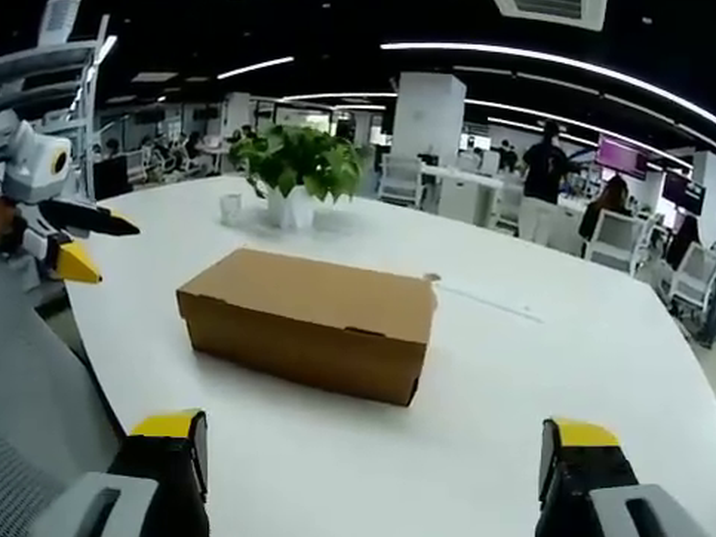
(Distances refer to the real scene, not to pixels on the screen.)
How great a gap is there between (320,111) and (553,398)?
6.271 meters

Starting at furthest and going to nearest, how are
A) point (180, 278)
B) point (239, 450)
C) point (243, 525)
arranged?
point (180, 278) > point (239, 450) > point (243, 525)

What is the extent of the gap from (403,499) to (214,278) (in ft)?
1.083

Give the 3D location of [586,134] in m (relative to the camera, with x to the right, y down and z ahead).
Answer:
(4.597, -2.756, 4.697)

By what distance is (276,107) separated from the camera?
5.650 m

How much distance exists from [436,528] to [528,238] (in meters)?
2.957

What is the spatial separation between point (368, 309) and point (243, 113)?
6.717 metres

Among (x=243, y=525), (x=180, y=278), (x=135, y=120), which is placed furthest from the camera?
(x=135, y=120)

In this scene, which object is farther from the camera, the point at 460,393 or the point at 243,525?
the point at 460,393

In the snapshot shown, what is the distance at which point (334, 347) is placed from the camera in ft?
1.021

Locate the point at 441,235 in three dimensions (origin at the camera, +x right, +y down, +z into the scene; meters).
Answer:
(0.262, -0.106, 0.967)

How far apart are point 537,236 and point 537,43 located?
259.8 cm

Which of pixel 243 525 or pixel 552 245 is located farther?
pixel 552 245

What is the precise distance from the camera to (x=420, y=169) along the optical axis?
3324mm

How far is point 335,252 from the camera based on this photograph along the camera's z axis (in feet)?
2.417

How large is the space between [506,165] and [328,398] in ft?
19.719

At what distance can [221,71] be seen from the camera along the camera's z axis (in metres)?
4.837

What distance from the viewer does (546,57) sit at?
108.06 inches

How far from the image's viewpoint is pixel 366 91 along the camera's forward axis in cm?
533.9

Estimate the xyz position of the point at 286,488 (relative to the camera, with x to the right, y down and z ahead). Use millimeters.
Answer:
(-63, 189, 218)

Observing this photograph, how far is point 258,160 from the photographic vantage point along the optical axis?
0.772 meters

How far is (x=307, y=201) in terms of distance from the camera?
0.878 meters

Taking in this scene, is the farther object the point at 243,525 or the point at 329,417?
the point at 329,417
